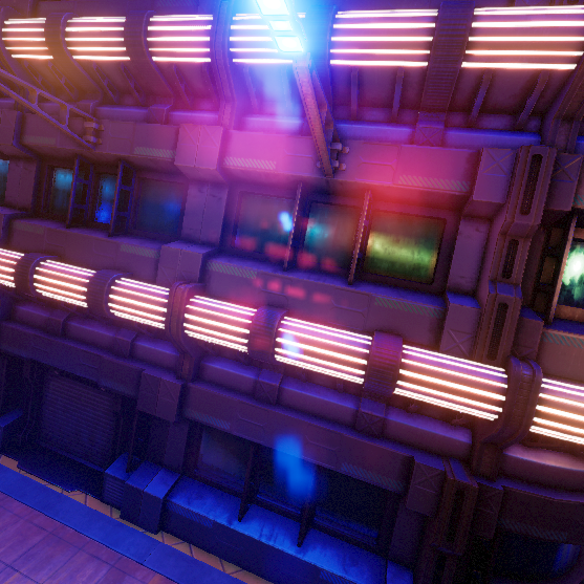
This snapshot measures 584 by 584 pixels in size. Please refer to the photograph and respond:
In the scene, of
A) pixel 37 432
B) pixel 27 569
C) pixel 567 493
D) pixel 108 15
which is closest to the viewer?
pixel 567 493

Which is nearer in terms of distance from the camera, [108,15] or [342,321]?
[342,321]

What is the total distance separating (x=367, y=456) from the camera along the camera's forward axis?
5562 millimetres

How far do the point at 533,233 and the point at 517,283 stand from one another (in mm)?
705

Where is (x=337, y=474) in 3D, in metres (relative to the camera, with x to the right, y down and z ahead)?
(0.84, 3.38, 6.46)

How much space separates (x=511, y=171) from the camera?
460cm

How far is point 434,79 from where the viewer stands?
4.70 m

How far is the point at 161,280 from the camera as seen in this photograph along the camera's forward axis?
6240mm

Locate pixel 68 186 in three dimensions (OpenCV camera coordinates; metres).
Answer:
(-5.29, -2.52, 7.76)

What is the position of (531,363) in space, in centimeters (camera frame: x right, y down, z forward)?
(310, 91, 445)

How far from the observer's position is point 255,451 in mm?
6612

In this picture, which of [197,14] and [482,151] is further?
[197,14]

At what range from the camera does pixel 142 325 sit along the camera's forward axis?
664cm

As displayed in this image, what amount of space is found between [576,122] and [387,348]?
3.99m

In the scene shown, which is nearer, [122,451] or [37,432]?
[122,451]

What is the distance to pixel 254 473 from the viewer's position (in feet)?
21.8

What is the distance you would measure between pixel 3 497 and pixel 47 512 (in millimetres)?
1018

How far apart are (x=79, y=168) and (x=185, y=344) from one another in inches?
197

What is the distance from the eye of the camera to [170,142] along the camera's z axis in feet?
20.2

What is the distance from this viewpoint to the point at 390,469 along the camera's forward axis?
216 inches

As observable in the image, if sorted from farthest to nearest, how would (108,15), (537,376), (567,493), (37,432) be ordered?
1. (37,432)
2. (108,15)
3. (567,493)
4. (537,376)

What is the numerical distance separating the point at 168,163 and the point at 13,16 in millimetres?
4579

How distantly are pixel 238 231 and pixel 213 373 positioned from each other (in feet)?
9.30
